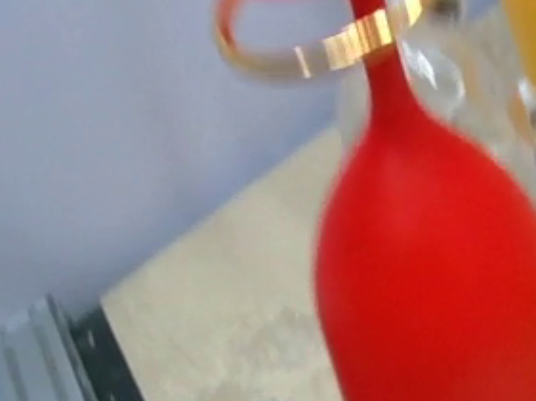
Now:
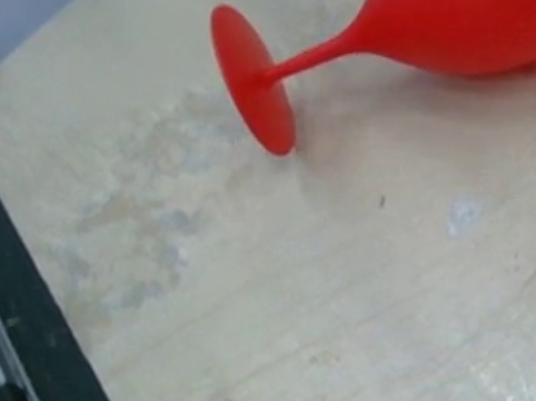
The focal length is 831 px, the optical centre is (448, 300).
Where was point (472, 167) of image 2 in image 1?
hidden
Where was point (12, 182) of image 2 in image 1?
[144, 365]
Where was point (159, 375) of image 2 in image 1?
out of view
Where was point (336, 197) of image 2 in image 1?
hidden
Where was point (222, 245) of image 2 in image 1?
out of view
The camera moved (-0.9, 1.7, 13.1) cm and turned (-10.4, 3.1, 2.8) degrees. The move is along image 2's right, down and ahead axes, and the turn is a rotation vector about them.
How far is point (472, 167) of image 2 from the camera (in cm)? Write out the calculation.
Match in image 1: hidden, so can't triangulate
Depth by eye ≈ 37.8 cm
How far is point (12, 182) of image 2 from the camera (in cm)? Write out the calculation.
Match in image 1: (144, 365)
Lens distortion: small
With the camera's turn undone = (144, 365) rotated by (10.4, -3.1, -2.8) degrees = (92, 230)
Parallax in x = 92 − 12 = 80 px
Pixels from centre = 92 − 448 = -356 px
Depth = (focal length × move right − pixels from centre × move ahead) / parallax = (831 × (-0.9) − (-356) × 13.1) / 80 = (-747.9 − (-4663.6)) / 80 = 3915.7 / 80 = 48.9 cm
